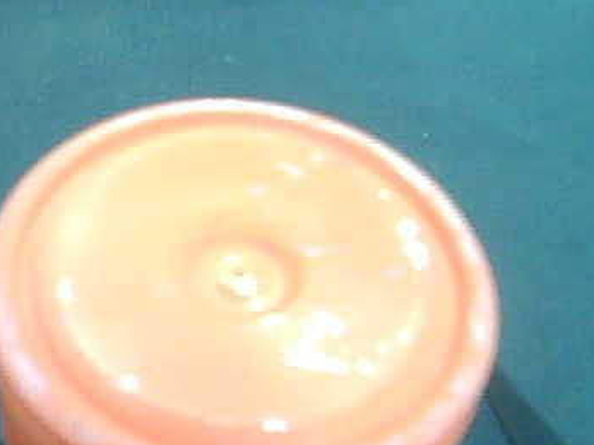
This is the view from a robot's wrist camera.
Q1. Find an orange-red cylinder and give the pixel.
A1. column 242, row 326

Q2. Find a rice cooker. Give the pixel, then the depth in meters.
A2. no rice cooker visible

